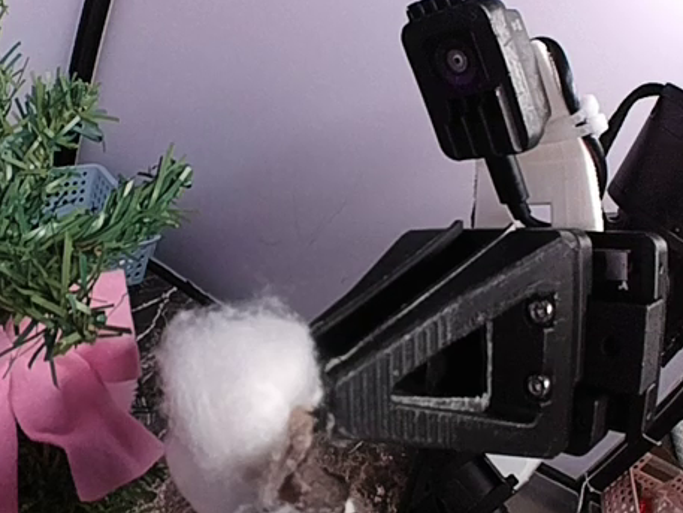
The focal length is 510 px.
i need the depth for the spot at pixel [519, 504]
[centimetres] Use a full sentence. The spot at pixel [519, 504] lies at roughly 63 cm from the camera.
distance camera the spot at pixel [311, 30]
[centimetres] Use a full sentence. Measured from the camera, the spot at pixel [311, 30] is 59 cm away.
please estimate depth for the spot at pixel [547, 313]
[centimetres] Use a full sentence. In camera coordinates, the spot at pixel [547, 313] has a depth of 13 cm.
which one is more distant the spot at pixel [625, 307] or the spot at pixel [564, 507]
Use a full sentence. Between the spot at pixel [625, 307] and the spot at pixel [564, 507], the object deeper in the scene is the spot at pixel [564, 507].
What is the distance between the camera and the spot at pixel [617, 259] (centimetres)? Use a full sentence. In this image, the depth of the spot at pixel [617, 259] is roughly 14 cm.
